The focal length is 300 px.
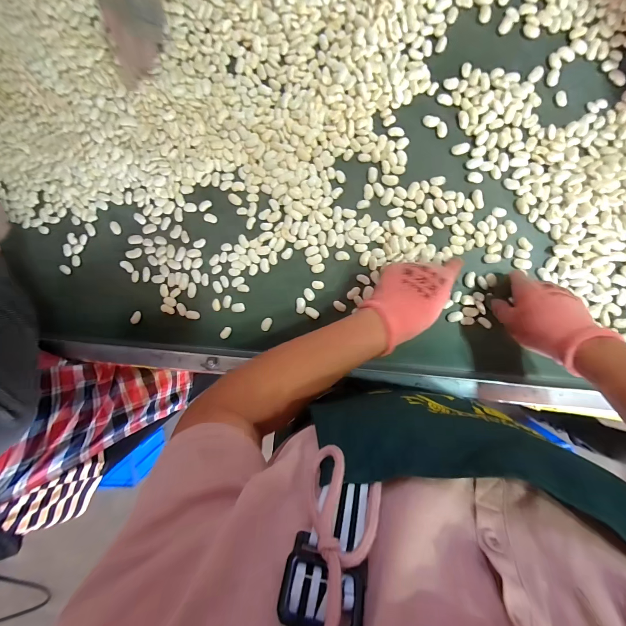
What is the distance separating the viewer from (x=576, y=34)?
15.63 inches

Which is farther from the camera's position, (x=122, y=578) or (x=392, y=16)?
(x=392, y=16)

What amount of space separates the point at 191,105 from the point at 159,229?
19.2 centimetres

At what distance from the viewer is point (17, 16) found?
0.49 meters

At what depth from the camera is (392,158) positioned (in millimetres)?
431

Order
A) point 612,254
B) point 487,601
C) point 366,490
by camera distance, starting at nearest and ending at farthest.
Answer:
point 487,601 → point 366,490 → point 612,254

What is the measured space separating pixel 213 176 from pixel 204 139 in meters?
0.05

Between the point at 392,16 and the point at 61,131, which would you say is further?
the point at 61,131

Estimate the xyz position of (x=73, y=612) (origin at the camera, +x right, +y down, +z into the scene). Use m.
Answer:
(-0.118, 0.147, 0.149)

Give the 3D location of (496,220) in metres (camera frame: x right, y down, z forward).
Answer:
(0.254, -0.129, 0.421)

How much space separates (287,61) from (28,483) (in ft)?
2.21

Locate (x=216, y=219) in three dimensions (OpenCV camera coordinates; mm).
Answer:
(-151, -147, 475)

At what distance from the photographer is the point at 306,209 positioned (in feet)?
1.49

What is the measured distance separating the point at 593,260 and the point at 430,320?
26.0 centimetres

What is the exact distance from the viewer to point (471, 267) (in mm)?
432

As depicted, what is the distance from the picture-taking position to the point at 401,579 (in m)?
0.15

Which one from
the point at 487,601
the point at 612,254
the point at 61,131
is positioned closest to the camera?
the point at 487,601

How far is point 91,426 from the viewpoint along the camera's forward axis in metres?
0.46

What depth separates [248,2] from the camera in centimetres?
43.8

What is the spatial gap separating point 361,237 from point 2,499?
567 mm

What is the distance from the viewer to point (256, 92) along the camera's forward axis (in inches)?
17.86

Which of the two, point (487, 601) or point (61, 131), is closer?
point (487, 601)

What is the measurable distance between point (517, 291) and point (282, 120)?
398mm
